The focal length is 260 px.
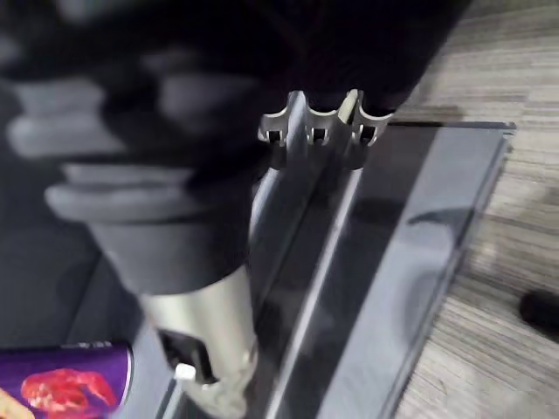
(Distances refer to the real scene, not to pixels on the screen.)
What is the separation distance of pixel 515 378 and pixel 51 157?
0.655m

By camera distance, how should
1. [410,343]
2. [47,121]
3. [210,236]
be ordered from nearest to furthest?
[47,121], [210,236], [410,343]

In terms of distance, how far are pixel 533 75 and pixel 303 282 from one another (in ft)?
2.223

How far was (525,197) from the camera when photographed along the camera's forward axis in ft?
1.691

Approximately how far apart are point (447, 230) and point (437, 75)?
1.663ft

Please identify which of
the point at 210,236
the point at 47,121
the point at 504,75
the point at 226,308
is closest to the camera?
the point at 47,121

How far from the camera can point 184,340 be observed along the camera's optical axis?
14.2 cm

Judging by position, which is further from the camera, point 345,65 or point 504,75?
point 504,75

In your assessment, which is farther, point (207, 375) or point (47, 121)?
point (207, 375)

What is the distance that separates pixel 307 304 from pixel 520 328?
1.220 ft

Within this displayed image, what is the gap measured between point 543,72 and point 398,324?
623mm

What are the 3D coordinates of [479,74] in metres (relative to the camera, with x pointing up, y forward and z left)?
(0.356, 0.643, -0.506)

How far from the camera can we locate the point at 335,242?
1.887 ft

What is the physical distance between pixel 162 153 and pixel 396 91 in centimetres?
7.4

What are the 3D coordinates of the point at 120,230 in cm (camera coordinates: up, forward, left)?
(-0.4, 10.0, 5.8)

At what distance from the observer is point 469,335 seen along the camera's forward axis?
48.9cm

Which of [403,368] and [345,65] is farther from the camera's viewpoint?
[403,368]

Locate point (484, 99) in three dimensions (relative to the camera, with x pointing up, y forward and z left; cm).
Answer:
(28.5, 62.0, -49.9)

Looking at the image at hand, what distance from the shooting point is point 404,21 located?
61mm

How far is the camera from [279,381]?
1.818 ft

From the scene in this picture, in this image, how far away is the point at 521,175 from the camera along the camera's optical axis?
530 mm

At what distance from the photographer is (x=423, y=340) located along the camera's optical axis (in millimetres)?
453

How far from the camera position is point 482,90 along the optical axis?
24.73 inches
